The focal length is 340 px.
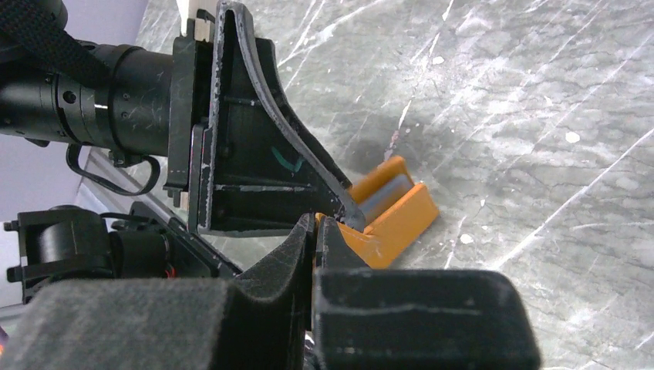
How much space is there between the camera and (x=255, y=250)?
35.2cm

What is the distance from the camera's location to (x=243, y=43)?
0.14 metres

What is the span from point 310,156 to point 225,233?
5.5 cm

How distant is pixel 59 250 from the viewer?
306 millimetres

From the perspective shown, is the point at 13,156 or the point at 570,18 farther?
the point at 13,156

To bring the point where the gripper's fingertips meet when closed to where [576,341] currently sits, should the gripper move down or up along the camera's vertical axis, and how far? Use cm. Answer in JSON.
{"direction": "down", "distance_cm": 7.8}

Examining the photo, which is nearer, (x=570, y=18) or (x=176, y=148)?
(x=176, y=148)

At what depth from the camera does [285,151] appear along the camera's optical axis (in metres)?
0.16

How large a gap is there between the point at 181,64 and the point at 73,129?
71 millimetres

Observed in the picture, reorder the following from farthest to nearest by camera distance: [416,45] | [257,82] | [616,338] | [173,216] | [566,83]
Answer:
1. [173,216]
2. [416,45]
3. [566,83]
4. [616,338]
5. [257,82]

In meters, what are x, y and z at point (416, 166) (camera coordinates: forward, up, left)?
(0.268, 0.013, -0.066)

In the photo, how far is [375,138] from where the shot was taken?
0.29 metres

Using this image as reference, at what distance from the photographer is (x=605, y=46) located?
0.21 m

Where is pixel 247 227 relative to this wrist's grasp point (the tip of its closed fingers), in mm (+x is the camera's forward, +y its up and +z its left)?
(14, -3, 36)

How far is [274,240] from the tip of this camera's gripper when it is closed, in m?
0.20

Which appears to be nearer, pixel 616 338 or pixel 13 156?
pixel 616 338

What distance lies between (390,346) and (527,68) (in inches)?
10.22

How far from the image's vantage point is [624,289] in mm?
192

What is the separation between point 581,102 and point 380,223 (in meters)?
0.15

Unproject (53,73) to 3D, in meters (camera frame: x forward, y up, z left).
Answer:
(0.161, 0.053, 0.136)

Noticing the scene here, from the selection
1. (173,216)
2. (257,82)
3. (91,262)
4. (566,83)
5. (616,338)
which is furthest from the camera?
(173,216)

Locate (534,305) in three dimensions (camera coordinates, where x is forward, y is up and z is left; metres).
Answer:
(0.215, -0.079, -0.131)

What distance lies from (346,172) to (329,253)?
8.11 inches

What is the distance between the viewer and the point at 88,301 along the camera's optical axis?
3.2cm

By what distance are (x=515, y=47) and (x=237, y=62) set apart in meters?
0.20

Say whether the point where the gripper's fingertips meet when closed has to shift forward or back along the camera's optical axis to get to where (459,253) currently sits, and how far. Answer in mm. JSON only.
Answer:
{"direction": "forward", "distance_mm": 94}

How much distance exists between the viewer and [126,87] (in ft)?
0.54
